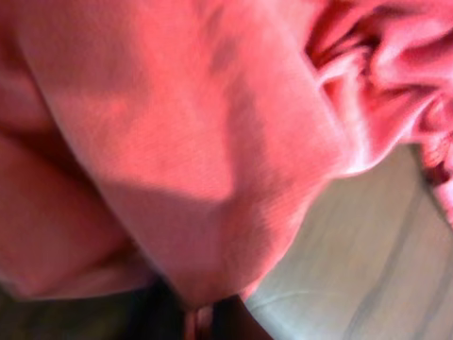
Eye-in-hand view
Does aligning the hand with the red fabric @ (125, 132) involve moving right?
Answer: No
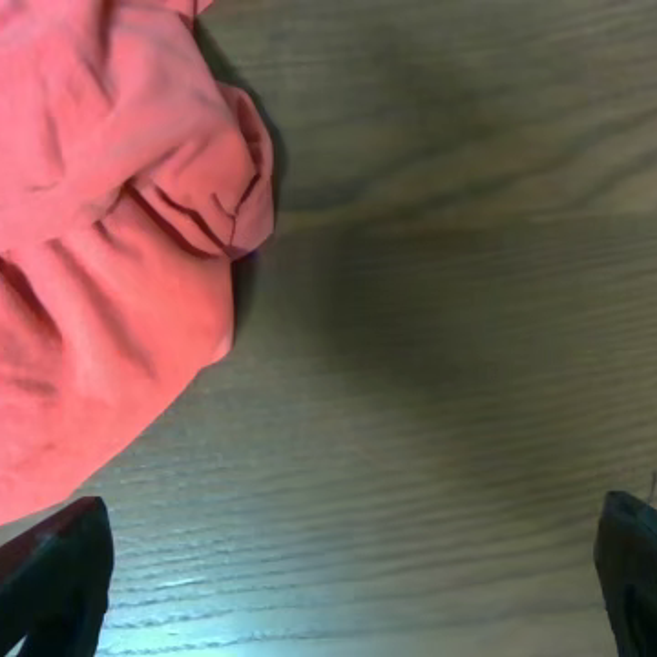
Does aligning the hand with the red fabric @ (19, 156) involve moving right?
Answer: No
